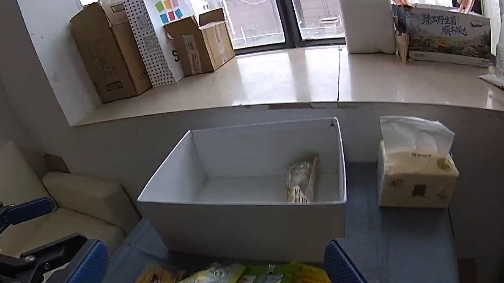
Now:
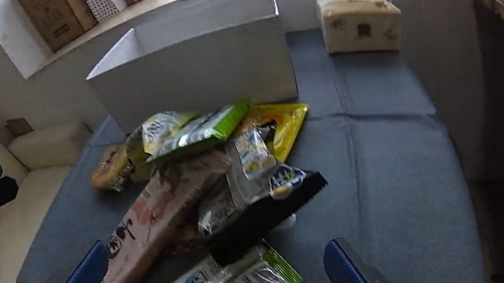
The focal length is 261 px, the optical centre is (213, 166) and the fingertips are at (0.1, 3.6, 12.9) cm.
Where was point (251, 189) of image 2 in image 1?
out of view
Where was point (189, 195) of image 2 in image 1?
out of view
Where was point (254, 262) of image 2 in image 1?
out of view
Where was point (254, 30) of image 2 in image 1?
[319, 209]
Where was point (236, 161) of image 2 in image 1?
out of view
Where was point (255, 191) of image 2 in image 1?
out of view
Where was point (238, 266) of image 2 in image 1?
out of view
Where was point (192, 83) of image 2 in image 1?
[244, 236]
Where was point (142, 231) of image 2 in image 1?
out of view
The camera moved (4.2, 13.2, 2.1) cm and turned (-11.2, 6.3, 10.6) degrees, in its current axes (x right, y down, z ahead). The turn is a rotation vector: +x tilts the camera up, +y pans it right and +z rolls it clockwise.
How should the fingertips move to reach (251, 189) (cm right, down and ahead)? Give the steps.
Same point in image 1: out of view, so can't triangulate
Depth by eye: about 18.6 cm
Right of the camera = (x - centre x) * depth / focal length = (251 - 213) * 18.6 / 261 = 2.7 cm
Down from the camera = (y - centre y) * depth / focal length = (189 - 166) * 18.6 / 261 = 1.6 cm
From the fingertips = (right, down, depth) - fingertips = (2.7, 1.6, 18.6) - (0.1, 3.6, 12.9) = (2.6, -2.0, 5.7) cm
Between the fingers? no
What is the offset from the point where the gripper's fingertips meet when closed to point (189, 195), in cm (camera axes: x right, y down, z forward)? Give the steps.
Same point in image 1: out of view, so can't triangulate
Depth by eye: about 21.7 cm
Right of the camera = (x - centre x) * depth / focal length = (189 - 213) * 21.7 / 261 = -2.0 cm
Down from the camera = (y - centre y) * depth / focal length = (195 - 166) * 21.7 / 261 = 2.4 cm
From the fingertips = (right, down, depth) - fingertips = (-2.0, 2.4, 21.7) - (0.1, 3.6, 12.9) = (-2.1, -1.2, 8.8) cm
Between the fingers? no
